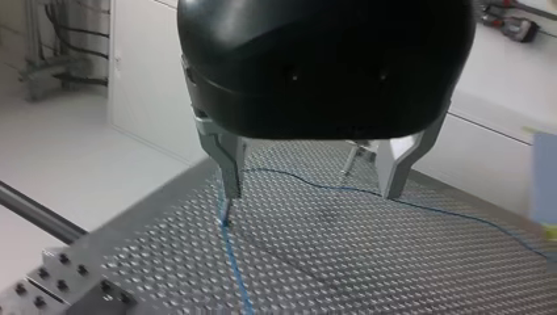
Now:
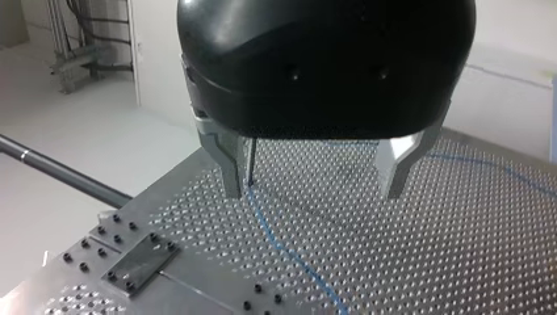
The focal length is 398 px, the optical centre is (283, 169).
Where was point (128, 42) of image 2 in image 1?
[105, 56]
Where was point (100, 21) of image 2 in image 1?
[79, 32]
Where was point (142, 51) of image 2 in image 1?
[120, 67]
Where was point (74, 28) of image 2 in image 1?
[49, 36]
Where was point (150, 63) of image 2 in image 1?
[126, 80]
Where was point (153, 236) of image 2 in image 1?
[105, 284]
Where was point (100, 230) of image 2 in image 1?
[42, 272]
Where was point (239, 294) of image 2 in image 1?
out of view
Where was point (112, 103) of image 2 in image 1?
[81, 116]
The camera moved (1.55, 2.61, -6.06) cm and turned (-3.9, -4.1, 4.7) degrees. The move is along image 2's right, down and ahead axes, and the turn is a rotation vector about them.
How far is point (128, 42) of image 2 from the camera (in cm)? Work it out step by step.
In image 1: (105, 56)
Lens distortion: small
Without the rotation = (105, 56) rotated by (3.9, 4.1, -4.7) degrees = (125, 44)
Shift in x = 125 - 128 = -3 px, too small to triangulate
Depth ≈ 219.8 cm
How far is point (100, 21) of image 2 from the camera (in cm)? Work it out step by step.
In image 1: (79, 32)
Lens distortion: small
Without the rotation = (79, 32) rotated by (3.9, 4.1, -4.7) degrees = (98, 22)
Shift in x = 98 - 100 = -2 px, too small to triangulate
Depth ≈ 214.8 cm
